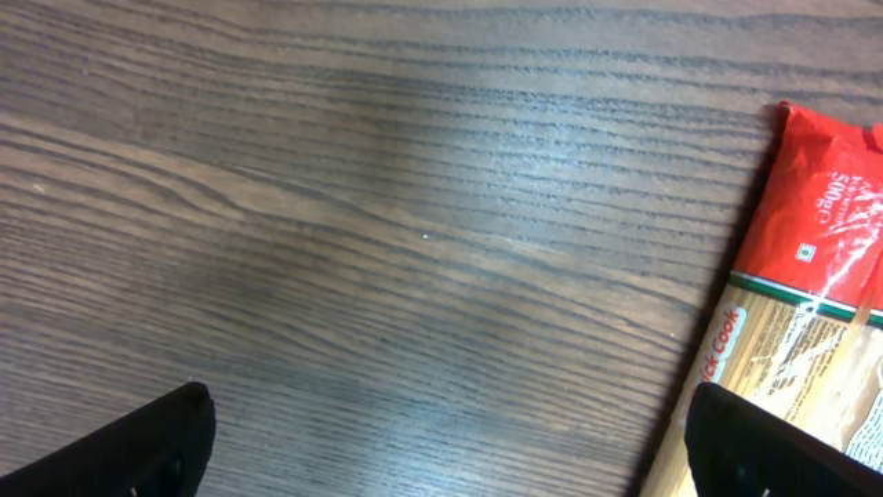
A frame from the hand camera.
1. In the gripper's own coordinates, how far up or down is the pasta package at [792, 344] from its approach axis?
Down 1.3in.
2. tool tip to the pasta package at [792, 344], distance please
5.9in.
